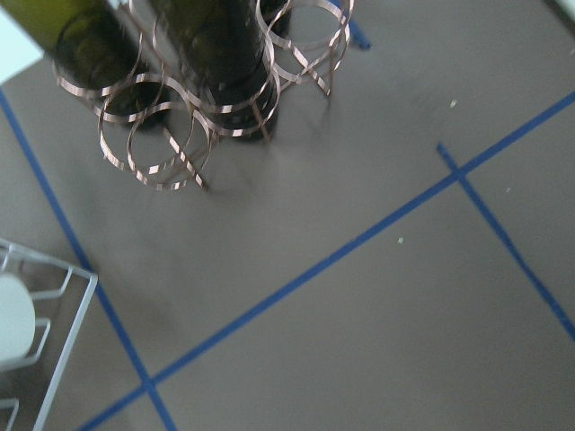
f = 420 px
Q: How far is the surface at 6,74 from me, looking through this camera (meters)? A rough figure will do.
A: Its depth is about 0.51 meters.
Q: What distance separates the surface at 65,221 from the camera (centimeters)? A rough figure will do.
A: Maybe 48 centimeters.
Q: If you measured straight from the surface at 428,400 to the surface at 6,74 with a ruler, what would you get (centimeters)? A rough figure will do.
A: Around 62 centimeters, point to point.
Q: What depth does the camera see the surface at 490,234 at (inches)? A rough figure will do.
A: 18 inches from the camera.
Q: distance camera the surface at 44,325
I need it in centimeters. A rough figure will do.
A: Maybe 46 centimeters.
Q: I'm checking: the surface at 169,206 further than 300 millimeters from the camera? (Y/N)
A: Y.
